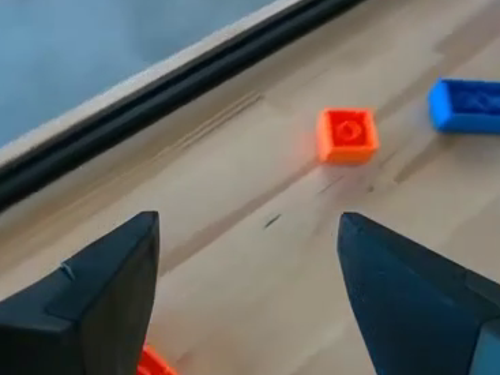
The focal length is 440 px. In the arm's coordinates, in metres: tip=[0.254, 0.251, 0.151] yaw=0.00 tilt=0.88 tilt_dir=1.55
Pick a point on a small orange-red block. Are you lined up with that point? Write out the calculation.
Small orange-red block: at (348, 134)
Spot straight below the gripper: (230, 337)
Gap right in the image ≈ 0.080 m
Gap up in the image ≈ 0.125 m
Image right, in the arm's axes = (cos(yaw), sin(yaw)) = (cos(0.00), sin(0.00)) = (1.000, 0.000)
Image up, in the arm's axes = (-sin(yaw), cos(yaw)) = (0.000, 1.000)
Move = gap right × image right + gap up × image up = 0.080 × (1.000, 0.000) + 0.125 × (0.000, 1.000) = (0.080, 0.125) m
New position = tip + move = (0.254, 0.251) + (0.080, 0.125) = (0.334, 0.376) m
Length of the move = √(0.080² + 0.125²) = 0.148 m
Lined up (within 0.02 m)? 0.148 ≥ 0.02, so no
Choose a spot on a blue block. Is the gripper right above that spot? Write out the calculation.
Blue block: at (482, 105)
Spot straight below the gripper: (230, 337)
Gap right in the image ≈ 0.178 m
Gap up in the image ≈ 0.147 m
Image right, in the arm's axes = (cos(yaw), sin(yaw)) = (cos(0.00), sin(0.00)) = (1.000, 0.000)
Image up, in the arm's axes = (-sin(yaw), cos(yaw)) = (0.000, 1.000)
Move = gap right × image right + gap up × image up = 0.178 × (1.000, 0.000) + 0.147 × (0.000, 1.000) = (0.178, 0.147) m
New position = tip + move = (0.254, 0.251) + (0.178, 0.147) = (0.432, 0.398) m
Length of the move = √(0.178² + 0.147²) = 0.231 m
Lined up (within 0.02 m)? 0.231 ≥ 0.02, so no
